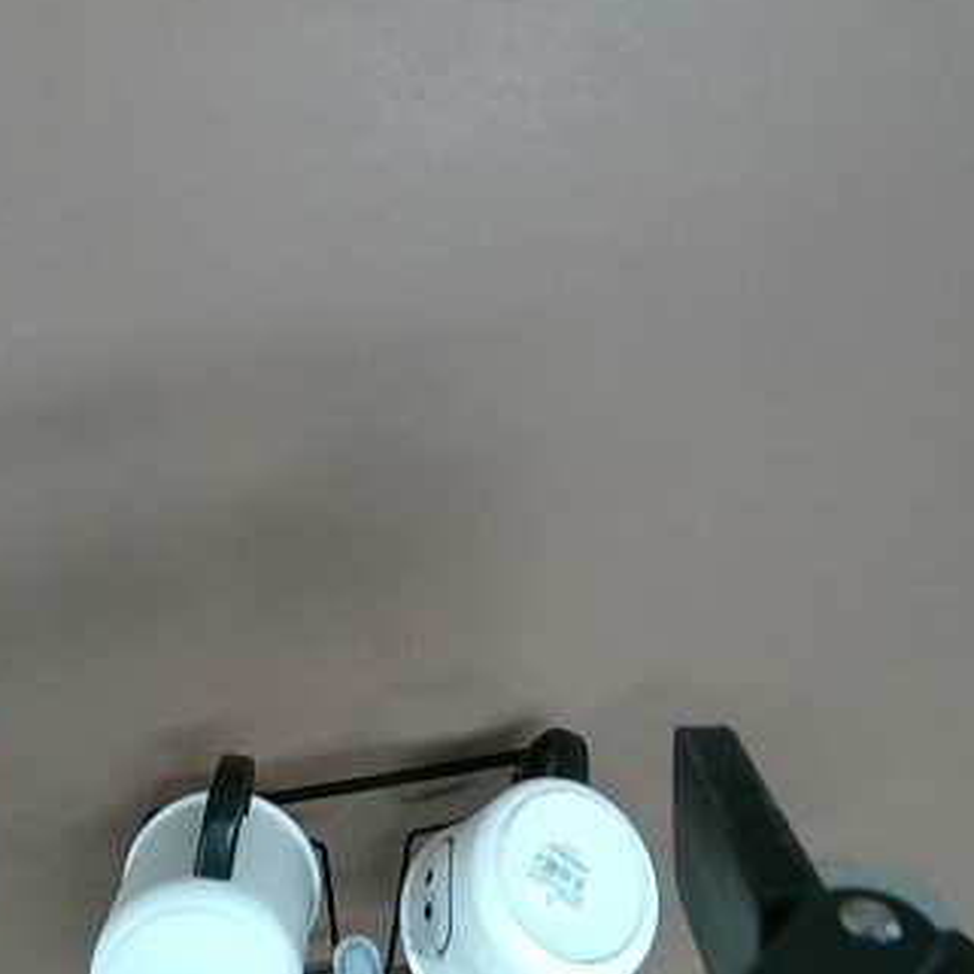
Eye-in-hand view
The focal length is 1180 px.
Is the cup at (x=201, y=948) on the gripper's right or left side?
left
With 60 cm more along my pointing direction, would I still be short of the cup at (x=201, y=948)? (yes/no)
No.
